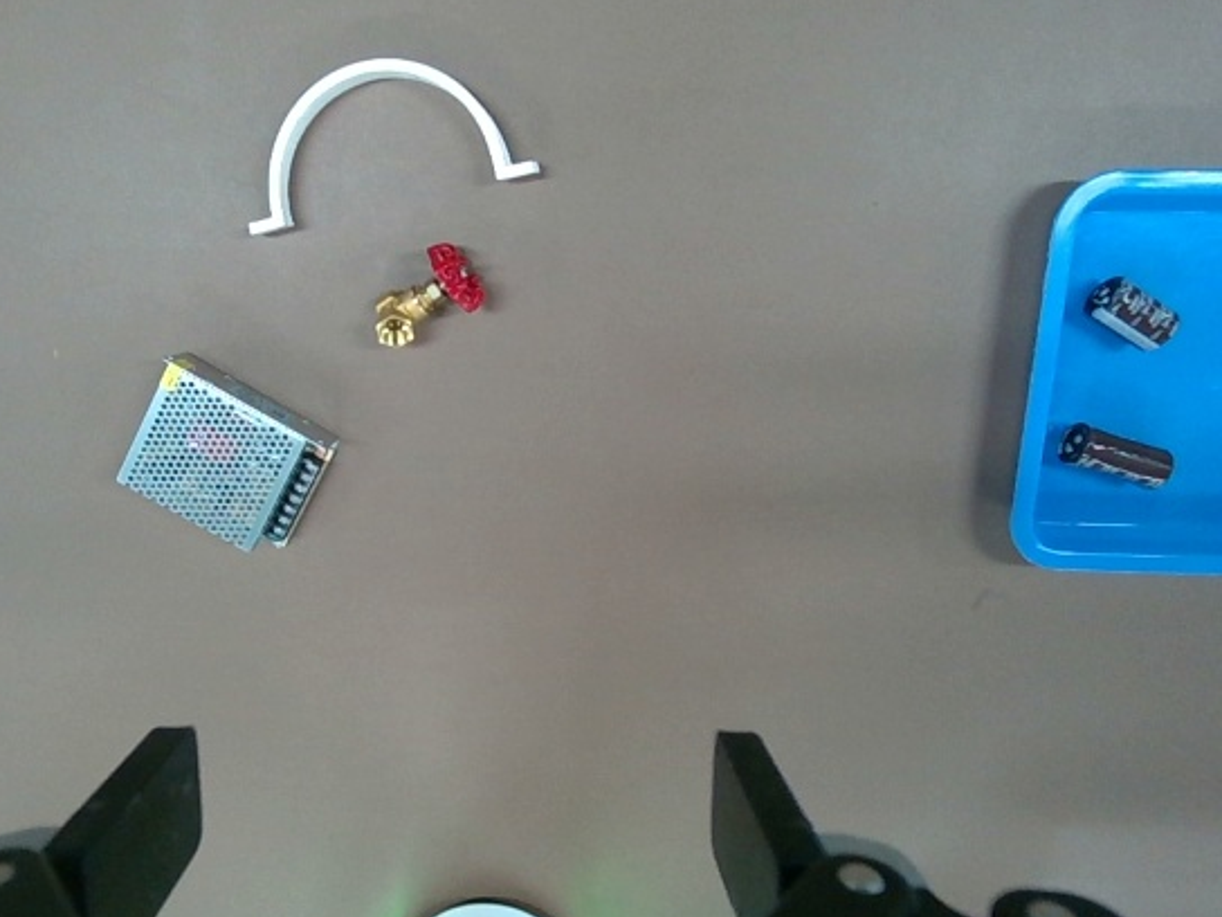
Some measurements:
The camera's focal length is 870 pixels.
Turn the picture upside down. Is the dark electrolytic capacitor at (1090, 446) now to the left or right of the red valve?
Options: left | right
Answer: left
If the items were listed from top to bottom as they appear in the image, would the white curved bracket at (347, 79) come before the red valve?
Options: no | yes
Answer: yes
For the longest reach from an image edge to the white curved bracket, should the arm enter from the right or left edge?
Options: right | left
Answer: right
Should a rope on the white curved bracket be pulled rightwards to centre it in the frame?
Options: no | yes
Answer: yes
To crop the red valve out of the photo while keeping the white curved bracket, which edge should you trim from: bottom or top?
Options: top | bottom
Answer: bottom
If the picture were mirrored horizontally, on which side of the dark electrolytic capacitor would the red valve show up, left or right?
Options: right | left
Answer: right
